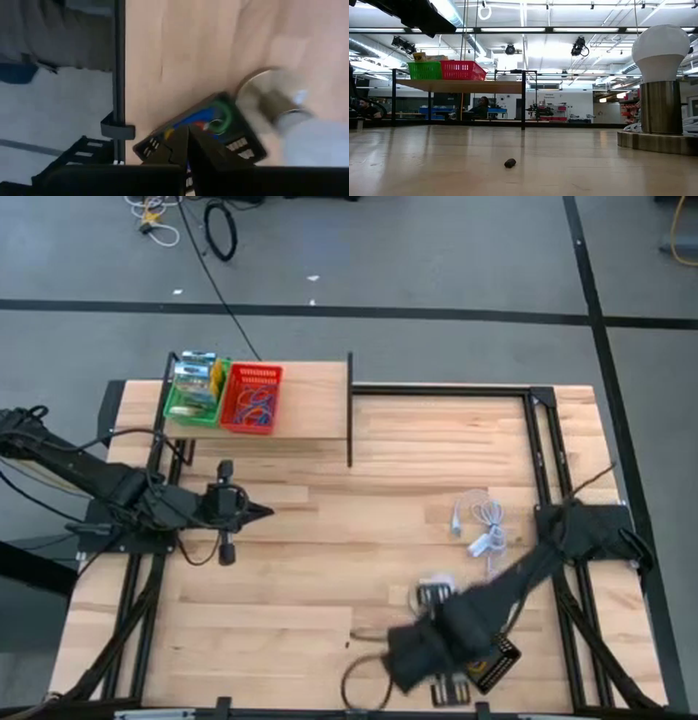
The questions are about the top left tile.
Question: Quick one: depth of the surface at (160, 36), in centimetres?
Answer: 25.2 centimetres

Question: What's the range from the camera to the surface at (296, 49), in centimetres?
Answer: 23.5 centimetres

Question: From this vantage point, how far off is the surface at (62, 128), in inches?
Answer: 52.3 inches

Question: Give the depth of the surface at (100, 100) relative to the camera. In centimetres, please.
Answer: 119.8 centimetres

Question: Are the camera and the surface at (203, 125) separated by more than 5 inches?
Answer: yes

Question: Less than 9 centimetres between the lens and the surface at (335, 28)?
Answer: no

